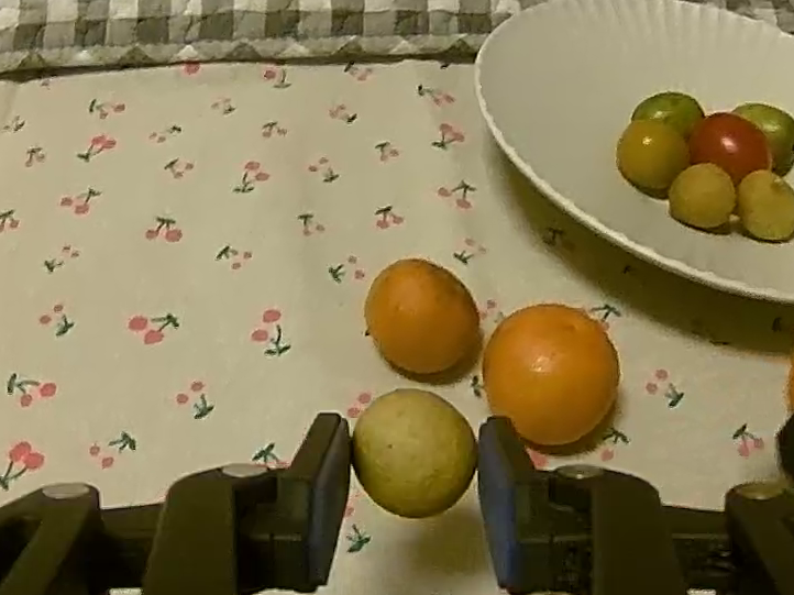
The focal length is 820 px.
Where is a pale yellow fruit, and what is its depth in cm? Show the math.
Location: (412, 453)
Edge pixels: (410, 389), (421, 519)
Apparent span = √((421 − 410)² + (519 − 389)²) = 130 px
Real span ≈ 2.6 cm
Depth = focal length × real span / apparent span = 820 × 2.6 / 130 = 16.4 cm
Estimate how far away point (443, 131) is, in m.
0.352
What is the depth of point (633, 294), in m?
0.292
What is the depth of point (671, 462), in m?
0.242
